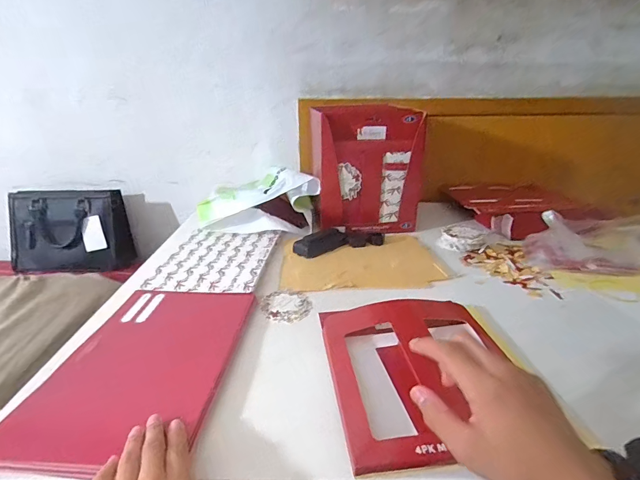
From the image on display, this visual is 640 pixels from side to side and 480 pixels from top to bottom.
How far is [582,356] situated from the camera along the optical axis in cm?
43.3

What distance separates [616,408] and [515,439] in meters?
0.28

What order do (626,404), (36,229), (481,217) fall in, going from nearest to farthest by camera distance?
(626,404)
(481,217)
(36,229)

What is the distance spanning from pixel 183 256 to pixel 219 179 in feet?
1.29

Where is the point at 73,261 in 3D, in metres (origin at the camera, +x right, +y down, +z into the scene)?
(-0.620, 0.053, 0.908)

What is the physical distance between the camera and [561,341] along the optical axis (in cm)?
45.0

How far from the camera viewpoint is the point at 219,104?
92.0 centimetres

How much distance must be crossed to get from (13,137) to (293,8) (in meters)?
0.86

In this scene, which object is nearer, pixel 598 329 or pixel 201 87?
pixel 598 329

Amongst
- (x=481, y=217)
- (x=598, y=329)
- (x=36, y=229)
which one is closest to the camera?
(x=598, y=329)

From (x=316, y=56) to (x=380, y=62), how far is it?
0.543 ft

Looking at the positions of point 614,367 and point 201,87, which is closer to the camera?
point 614,367

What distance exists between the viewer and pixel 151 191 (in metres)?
0.99

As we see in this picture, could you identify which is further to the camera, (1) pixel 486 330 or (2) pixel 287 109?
(2) pixel 287 109

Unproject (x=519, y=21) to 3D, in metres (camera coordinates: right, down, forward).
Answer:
(0.549, -0.603, 0.994)

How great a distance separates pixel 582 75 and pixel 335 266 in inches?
34.83

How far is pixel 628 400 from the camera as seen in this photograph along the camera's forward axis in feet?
1.30

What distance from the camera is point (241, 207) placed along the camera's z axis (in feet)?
2.28

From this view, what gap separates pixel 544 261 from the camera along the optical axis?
2.012 ft

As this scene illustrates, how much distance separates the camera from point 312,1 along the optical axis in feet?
2.67

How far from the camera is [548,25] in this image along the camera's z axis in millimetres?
900

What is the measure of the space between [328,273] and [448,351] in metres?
0.34

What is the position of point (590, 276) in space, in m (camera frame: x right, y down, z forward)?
(0.431, 0.058, 0.576)
